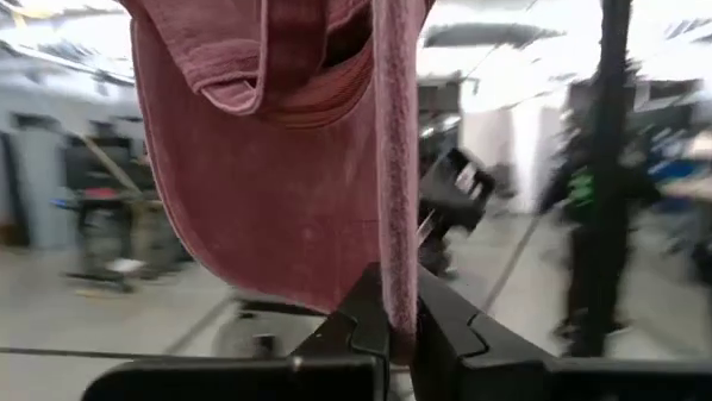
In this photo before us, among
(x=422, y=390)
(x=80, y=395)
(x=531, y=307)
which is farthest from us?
(x=531, y=307)

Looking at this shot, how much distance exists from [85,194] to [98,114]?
3.417ft

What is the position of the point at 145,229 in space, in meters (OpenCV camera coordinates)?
(-2.405, 0.328, 4.373)

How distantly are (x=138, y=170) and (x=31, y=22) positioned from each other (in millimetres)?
1976

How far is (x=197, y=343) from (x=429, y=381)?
3178 millimetres

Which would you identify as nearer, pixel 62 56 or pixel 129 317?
pixel 129 317

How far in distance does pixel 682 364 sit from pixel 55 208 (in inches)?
224.86

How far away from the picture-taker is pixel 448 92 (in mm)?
4881

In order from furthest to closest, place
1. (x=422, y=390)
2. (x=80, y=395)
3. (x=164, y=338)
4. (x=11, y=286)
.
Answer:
(x=11, y=286) > (x=164, y=338) > (x=80, y=395) > (x=422, y=390)

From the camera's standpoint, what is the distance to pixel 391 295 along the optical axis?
7.9 centimetres

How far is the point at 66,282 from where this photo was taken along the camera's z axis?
4044 mm

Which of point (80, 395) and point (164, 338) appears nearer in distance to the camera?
point (80, 395)

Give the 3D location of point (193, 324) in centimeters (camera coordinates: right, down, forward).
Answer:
(-133.3, 101.6, 312.0)

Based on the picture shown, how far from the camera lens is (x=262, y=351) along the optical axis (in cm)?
201.0

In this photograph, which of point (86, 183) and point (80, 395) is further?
point (86, 183)

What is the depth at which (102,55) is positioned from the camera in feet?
15.011

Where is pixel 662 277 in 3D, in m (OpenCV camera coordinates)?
(3.286, 0.830, 4.073)

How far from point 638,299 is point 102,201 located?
18.395 feet

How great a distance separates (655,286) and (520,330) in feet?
6.410

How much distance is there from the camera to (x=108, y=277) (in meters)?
3.920

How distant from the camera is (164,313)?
3.327 meters

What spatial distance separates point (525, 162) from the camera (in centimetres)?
516.2

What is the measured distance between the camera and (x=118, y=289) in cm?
385.5
